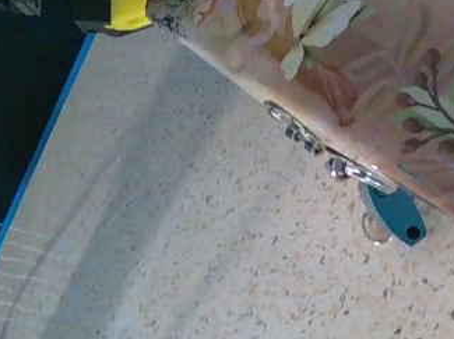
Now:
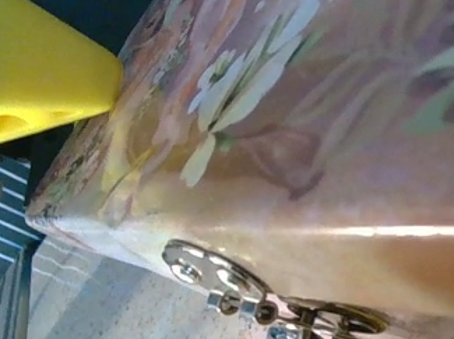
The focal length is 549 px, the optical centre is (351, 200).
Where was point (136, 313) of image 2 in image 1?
[132, 303]
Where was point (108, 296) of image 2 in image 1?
[93, 300]
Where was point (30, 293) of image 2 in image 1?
out of view
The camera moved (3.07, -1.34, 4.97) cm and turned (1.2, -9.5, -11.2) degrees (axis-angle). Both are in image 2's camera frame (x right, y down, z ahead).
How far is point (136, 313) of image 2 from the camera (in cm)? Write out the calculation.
Same point in image 1: (132, 303)
Lens distortion: small
Corrected for the turn = (132, 303) rotated by (-1.2, 9.5, 11.2) degrees = (215, 275)
Parallax in x = 215 - 136 = 79 px
Pixels from centre = 215 - 351 = -136 px
Depth = (focal length * move right - pixels from centre * move ahead) / parallax = (549 * 3.07 - (-136) * 4.97) / 79 = (1685.43 - (-675.92)) / 79 = 2361.35 / 79 = 29.9 cm
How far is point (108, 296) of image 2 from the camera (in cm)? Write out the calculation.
Same point in image 1: (93, 300)
Lens distortion: small
Corrected for the turn = (93, 300) rotated by (-1.2, 9.5, 11.2) degrees = (182, 265)
Parallax in x = 182 - 108 = 74 px
Pixels from centre = 182 - 351 = -169 px
Depth = (focal length * move right - pixels from centre * move ahead) / parallax = (549 * 3.07 - (-169) * 4.97) / 74 = (1685.43 - (-839.93)) / 74 = 2525.36 / 74 = 34.1 cm
